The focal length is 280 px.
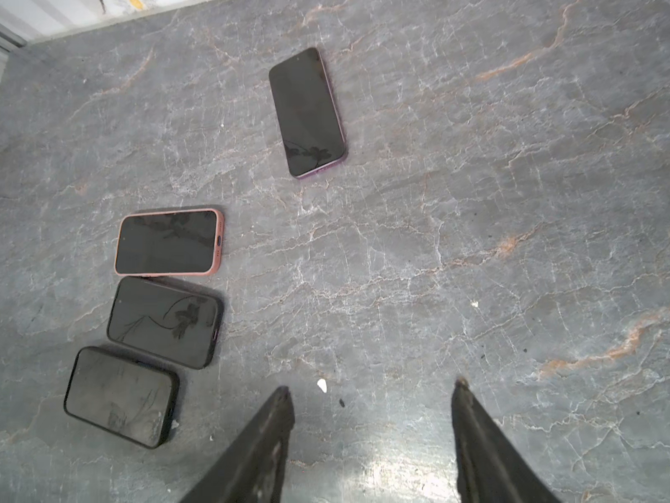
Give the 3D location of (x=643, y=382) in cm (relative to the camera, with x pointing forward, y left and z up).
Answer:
(19.4, -23.8, -9.5)

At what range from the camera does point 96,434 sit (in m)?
0.382

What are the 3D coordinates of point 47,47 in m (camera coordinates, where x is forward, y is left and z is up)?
(0.561, 0.505, 0.340)

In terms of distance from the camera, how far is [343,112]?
1.068 feet

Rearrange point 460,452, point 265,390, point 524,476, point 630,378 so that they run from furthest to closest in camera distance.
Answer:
point 265,390 > point 630,378 > point 460,452 > point 524,476

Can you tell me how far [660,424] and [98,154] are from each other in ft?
2.295

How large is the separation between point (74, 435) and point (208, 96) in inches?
16.88

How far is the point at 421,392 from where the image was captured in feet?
0.824

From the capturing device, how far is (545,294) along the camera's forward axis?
0.226 metres

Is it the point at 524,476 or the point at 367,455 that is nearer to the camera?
the point at 524,476

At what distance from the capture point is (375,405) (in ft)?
0.867

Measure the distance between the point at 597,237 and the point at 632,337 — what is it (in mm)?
78

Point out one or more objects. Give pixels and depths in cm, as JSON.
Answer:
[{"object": "pink-cased phone", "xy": [169, 242], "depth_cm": 37.4}, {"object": "purple-edged phone", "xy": [306, 113], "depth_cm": 33.2}]

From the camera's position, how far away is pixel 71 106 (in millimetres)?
507

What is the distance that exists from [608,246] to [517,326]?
0.099 metres

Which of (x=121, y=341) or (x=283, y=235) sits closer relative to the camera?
(x=283, y=235)

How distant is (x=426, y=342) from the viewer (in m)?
0.256

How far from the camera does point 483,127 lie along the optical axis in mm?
265
